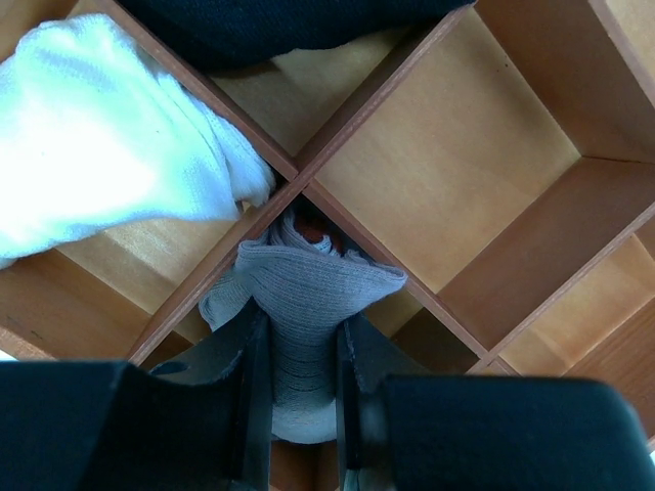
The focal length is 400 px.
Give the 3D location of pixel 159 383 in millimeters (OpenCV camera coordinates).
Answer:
(-17, 14, 42)

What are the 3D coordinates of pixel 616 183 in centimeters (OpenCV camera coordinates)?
(10.0, -2.2, 13.7)

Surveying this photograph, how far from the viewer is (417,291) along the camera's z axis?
0.132 m

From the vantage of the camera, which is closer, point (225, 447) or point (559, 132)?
point (225, 447)

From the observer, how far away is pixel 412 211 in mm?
153

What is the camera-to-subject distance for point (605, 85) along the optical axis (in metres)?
0.122

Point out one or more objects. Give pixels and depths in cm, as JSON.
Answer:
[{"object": "wooden divided tray", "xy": [512, 174], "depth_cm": 15.3}, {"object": "rolled grey sock", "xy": [303, 297], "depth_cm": 10.6}]

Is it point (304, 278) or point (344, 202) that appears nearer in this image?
point (304, 278)

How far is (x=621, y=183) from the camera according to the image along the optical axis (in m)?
0.135

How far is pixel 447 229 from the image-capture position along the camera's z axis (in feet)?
0.516

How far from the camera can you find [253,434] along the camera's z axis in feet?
0.260

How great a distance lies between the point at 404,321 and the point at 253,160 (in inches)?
4.18

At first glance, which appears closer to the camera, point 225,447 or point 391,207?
point 225,447

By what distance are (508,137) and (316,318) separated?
101mm

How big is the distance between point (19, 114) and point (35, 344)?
7.1 centimetres

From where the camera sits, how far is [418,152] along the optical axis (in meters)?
0.145

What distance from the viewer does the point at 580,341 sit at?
0.185 metres

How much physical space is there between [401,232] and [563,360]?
0.107 m
